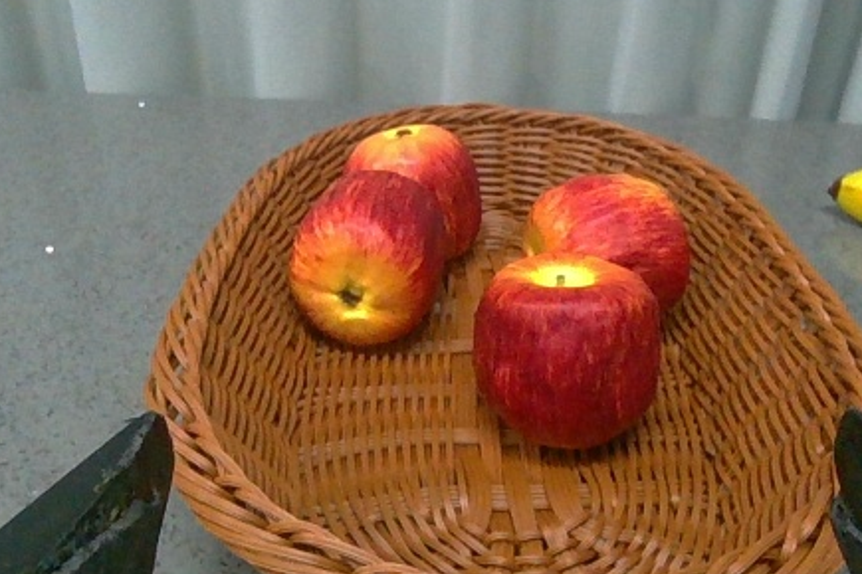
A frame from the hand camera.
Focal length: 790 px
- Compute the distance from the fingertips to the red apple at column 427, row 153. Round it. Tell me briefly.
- The red apple at column 427, row 153 is 28 cm away.
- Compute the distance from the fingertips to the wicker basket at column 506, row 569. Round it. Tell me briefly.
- The wicker basket at column 506, row 569 is 16 cm away.
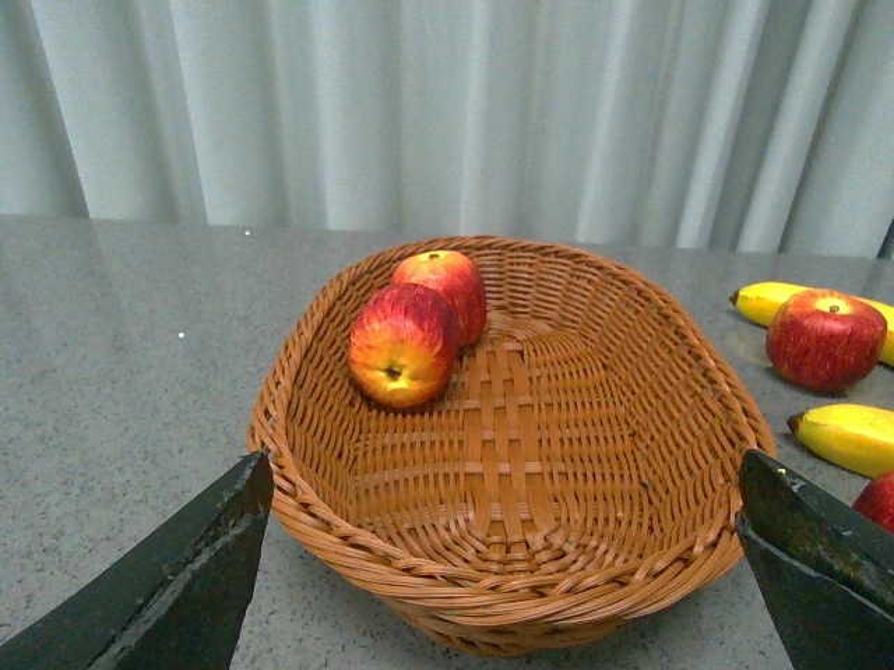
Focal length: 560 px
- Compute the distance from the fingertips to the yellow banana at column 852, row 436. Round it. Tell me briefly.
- The yellow banana at column 852, row 436 is 32 cm away.
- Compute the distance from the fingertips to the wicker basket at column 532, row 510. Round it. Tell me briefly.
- The wicker basket at column 532, row 510 is 19 cm away.
